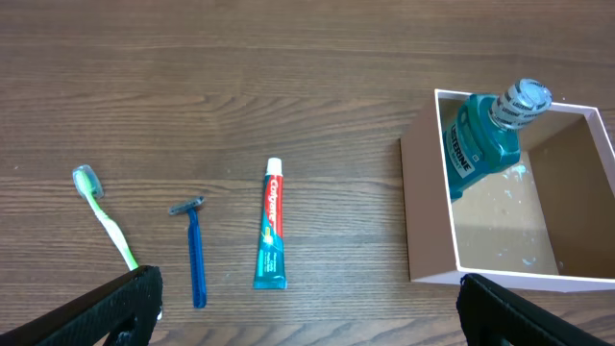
Prompt: Going by the picture alone, is the blue razor at <188, 207> up or down from the red Colgate toothpaste tube at <270, 278>? One word.
Response: Up

Prompt: Would the gripper need to travel left to come in line with the red Colgate toothpaste tube at <270, 278>, which stays still? Answer yes or no.
Response: Yes

Prompt: left or right: gripper position relative to the blue razor at <188, 207> in the image?
Response: Right

